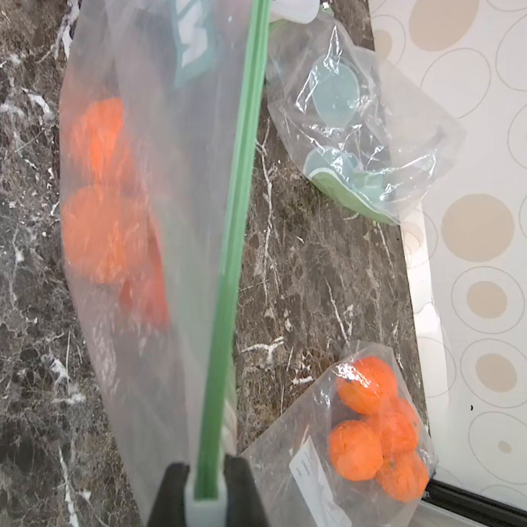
Compute the norm of the vector from the orange at (x=353, y=441) to the green zip strip at (x=221, y=365).
48.3 cm
Tell me how wide the orange at (x=353, y=441) is.
6.4 cm
